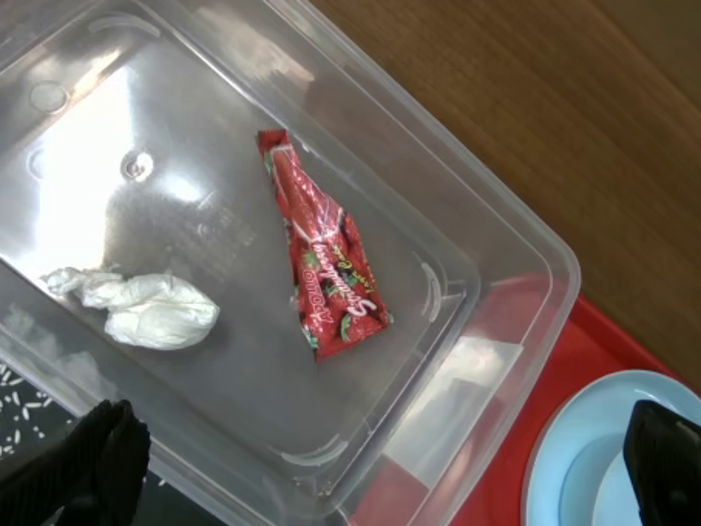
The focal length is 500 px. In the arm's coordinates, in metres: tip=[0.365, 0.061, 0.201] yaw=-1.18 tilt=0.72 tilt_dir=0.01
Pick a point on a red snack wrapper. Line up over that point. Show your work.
Red snack wrapper: at (343, 310)
Spot straight below the gripper: (271, 377)
Gap right in the image: about 0.038 m
Gap up in the image: about 0.039 m
Image right, in the arm's axes = (cos(yaw), sin(yaw)) = (cos(-1.18), sin(-1.18)) = (0.381, -0.925)
Image up, in the arm's axes = (-sin(yaw), cos(yaw)) = (0.925, 0.381)
Move = gap right * image right + gap up * image up = 0.038 * (0.381, -0.925) + 0.039 * (0.925, 0.381) = (0.051, -0.020) m
Goal = tip + move = (0.365, 0.061) + (0.051, -0.020) = (0.416, 0.041) m
Length of the move = sqrt(0.051^2 + (-0.020)^2) = 0.055 m
Already lined up (within 0.02 m)? 0.055 >= 0.02, so no
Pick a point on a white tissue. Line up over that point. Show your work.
White tissue: at (161, 312)
Spot straight below the gripper: (271, 377)
Gap right in the image: about -0.059 m
Gap up in the image: about 0.032 m
Image right, in the arm's axes = (cos(yaw), sin(yaw)) = (cos(-1.18), sin(-1.18)) = (0.381, -0.925)
Image up, in the arm's axes = (-sin(yaw), cos(yaw)) = (0.925, 0.381)
Move = gap right * image right + gap up * image up = -0.059 * (0.381, -0.925) + 0.032 * (0.925, 0.381) = (0.007, 0.067) m
Goal = tip + move = (0.365, 0.061) + (0.007, 0.067) = (0.372, 0.128) m
Length of the move = sqrt(0.007^2 + 0.067^2) = 0.067 m
Already lined up (within 0.02 m)? 0.067 >= 0.02, so no
